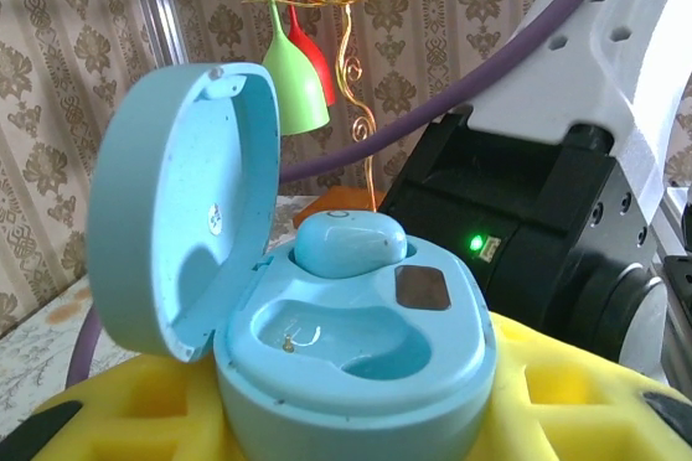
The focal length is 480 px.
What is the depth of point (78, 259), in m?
0.696
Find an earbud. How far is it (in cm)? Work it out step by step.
Pixel: (340, 245)
Opposite edges: (295, 244), (406, 244)
Size in the image = 406 - 295 = 111 px
Physical size ≈ 2.0 cm
Depth = focal length × physical size / size in the image = 480 × 2.0 / 111 = 8.6 cm
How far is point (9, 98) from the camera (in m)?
0.604
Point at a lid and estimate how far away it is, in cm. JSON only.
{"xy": [186, 172], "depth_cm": 7.4}
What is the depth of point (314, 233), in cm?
8.5
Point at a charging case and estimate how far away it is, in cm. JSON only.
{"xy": [367, 367], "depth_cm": 6.7}
